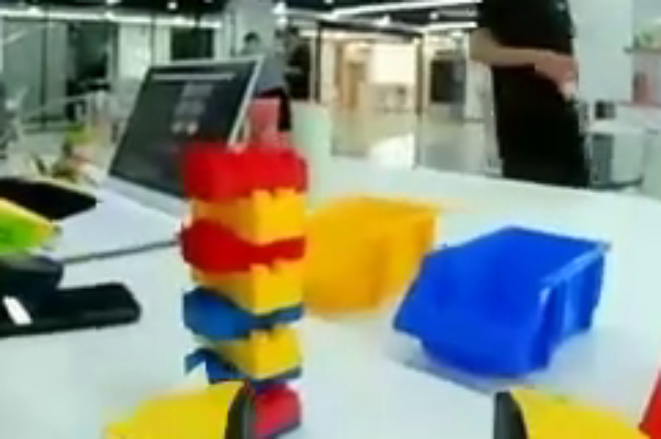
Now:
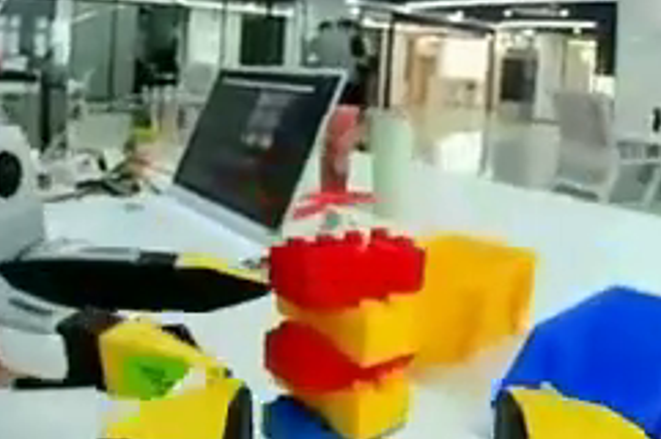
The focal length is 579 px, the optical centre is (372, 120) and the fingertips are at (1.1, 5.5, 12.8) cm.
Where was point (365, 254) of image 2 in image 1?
[256, 153]
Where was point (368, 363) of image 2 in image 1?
[261, 243]
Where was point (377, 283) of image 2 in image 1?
[267, 178]
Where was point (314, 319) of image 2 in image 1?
[216, 213]
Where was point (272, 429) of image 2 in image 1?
[189, 316]
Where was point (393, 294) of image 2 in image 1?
[281, 188]
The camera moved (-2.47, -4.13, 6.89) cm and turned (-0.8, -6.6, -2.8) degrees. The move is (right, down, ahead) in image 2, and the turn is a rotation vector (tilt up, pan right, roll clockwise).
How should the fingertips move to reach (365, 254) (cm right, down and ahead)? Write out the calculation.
In image 1: (256, 153)
Lens distortion: small
Without the rotation = (256, 153) rotated by (0.8, 6.6, 2.8) degrees = (323, 140)
Disparity in y = 140 - 254 = -114 px
Pixels from centre = 140 - 120 = 20 px
Depth = (focal length * move down - pixels from centre * move ahead) / disparity = (579 * (-4.13) - 20 * 6.89) / (-114) = (-2391.27 - 137.8) / (-114) = -2529.07 / (-114) = 22.2 cm
Right of the camera = (x - centre x) * depth / focal length = (365 - 372) * 22.2 / 579 = -0.3 cm
Down from the camera = (y - centre y) * depth / focal length = (254 - 120) * 22.2 / 579 = 5.1 cm
Offset = (right, down, depth) - fingertips = (-0.3, 5.1, 22.2) - (1.1, 5.5, 12.8) = (-1.4, -0.4, 9.4) cm
Would the fingertips close on that exact spot? no
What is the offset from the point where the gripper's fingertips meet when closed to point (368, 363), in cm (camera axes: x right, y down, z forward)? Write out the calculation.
In image 1: (261, 243)
Lens distortion: too large to triangulate
Depth by eye ≈ 21.6 cm
Right of the camera ≈ -0.1 cm
Down from the camera ≈ 9.7 cm
Offset = (right, down, depth) - fingertips = (-0.1, 9.7, 21.6) - (1.1, 5.5, 12.8) = (-1.2, 4.2, 8.8) cm
Would the fingertips close on that exact spot? no
